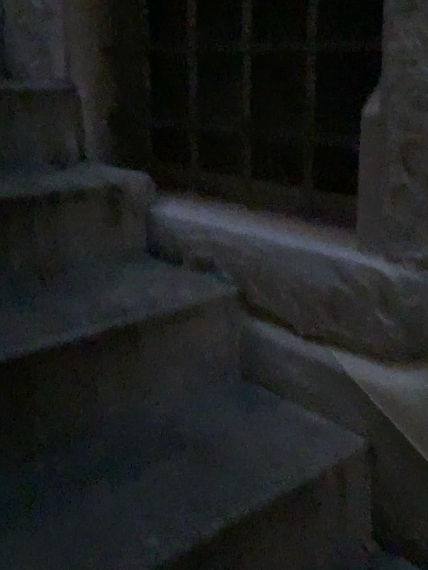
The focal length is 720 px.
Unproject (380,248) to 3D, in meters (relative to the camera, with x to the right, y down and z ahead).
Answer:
(0.26, -0.06, 1.12)

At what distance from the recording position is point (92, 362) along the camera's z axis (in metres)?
1.19

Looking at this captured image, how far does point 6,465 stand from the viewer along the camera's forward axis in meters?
1.09

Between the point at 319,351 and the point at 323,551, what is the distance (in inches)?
12.4

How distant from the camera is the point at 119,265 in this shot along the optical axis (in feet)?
4.72

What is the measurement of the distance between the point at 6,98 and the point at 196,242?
23.6 inches

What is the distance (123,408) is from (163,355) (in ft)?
0.37

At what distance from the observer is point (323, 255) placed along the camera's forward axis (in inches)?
46.4

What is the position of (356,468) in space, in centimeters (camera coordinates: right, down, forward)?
(23, 30, 119)

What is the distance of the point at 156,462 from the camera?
1.11 metres

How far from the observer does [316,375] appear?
48.9 inches

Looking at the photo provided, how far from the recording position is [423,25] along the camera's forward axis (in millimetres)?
955

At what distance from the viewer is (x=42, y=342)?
1127mm

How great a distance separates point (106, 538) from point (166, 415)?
12.9 inches

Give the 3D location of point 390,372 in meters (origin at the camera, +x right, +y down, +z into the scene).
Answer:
(0.28, 0.14, 1.13)

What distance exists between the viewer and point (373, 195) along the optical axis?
3.64 ft

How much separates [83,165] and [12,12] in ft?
2.02
